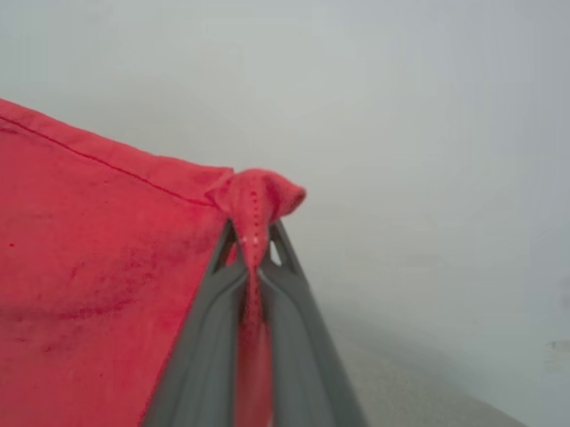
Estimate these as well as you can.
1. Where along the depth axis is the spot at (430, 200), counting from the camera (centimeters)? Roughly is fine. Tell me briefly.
The z-distance from the camera to the spot at (430, 200) is 45 cm.
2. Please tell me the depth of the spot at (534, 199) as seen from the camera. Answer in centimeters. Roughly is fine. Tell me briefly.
From the lens, the spot at (534, 199) is about 41 cm away.
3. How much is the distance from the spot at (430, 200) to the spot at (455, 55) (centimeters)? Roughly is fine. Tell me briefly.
The spot at (455, 55) lies at a distance from the spot at (430, 200) of about 17 cm.
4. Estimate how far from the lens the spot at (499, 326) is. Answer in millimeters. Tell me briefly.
The spot at (499, 326) lies at roughly 509 mm from the camera.
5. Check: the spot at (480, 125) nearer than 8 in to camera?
Nope
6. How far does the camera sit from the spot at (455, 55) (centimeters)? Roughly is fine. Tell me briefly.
The spot at (455, 55) appears at a camera distance of 37 cm.
